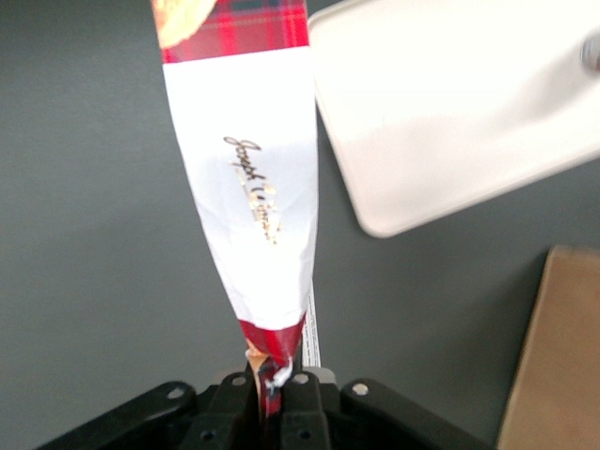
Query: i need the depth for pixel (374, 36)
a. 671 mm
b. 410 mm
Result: b. 410 mm
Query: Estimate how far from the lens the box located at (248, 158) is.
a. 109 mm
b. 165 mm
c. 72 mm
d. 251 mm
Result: a. 109 mm
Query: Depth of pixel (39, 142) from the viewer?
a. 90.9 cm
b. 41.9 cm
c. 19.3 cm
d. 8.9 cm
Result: b. 41.9 cm
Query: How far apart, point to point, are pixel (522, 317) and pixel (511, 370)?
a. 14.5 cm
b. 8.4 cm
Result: b. 8.4 cm
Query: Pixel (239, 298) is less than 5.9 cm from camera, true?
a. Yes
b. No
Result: b. No
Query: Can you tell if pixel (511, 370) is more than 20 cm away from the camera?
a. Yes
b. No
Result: a. Yes
